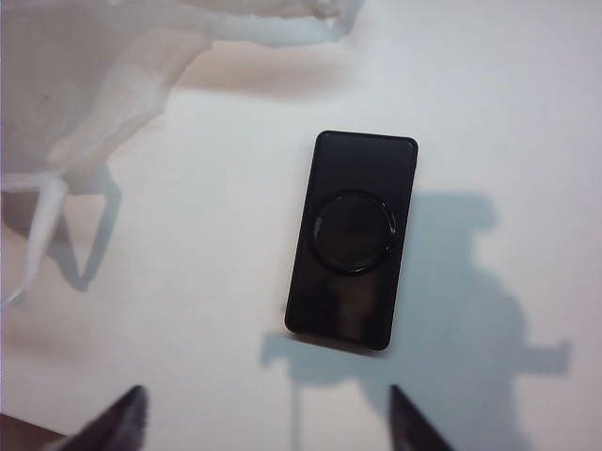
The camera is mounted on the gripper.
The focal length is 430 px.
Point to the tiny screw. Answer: Can't see any tiny screw.
